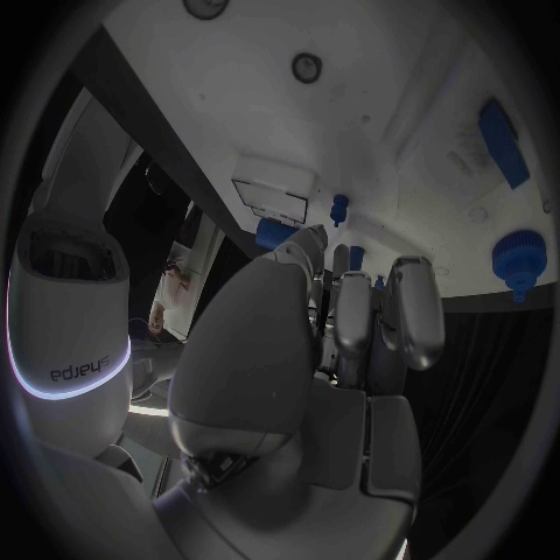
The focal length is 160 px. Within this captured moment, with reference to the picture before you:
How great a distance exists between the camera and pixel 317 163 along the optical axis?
10.1cm

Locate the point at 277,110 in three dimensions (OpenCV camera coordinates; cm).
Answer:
(-0.3, -7.3, 6.6)

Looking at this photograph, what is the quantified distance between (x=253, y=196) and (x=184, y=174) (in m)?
0.14

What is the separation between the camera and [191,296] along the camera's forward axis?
1.60 m

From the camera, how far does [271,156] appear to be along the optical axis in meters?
0.11

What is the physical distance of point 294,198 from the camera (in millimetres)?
114

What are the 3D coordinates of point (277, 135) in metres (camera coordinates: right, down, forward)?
(-0.004, -0.078, 0.090)

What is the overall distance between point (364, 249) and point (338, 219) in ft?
0.17

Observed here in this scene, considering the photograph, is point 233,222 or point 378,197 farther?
point 233,222

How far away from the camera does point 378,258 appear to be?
155mm

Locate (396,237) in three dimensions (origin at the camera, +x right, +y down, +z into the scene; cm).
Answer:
(10.8, -3.3, 12.6)

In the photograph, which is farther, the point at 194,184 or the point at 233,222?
the point at 233,222

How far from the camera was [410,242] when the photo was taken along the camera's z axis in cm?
12.2

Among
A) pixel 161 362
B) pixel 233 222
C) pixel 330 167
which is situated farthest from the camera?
pixel 161 362

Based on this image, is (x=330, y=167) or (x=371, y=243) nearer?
(x=330, y=167)

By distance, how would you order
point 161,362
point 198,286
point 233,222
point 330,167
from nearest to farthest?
point 330,167 < point 233,222 < point 161,362 < point 198,286

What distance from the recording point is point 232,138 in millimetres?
101

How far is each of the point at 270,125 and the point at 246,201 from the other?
72mm

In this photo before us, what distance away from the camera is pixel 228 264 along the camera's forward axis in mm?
1447

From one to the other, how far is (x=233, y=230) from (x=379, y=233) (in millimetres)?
322

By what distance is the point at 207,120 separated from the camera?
8.7 cm

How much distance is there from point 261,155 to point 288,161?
0.074ft
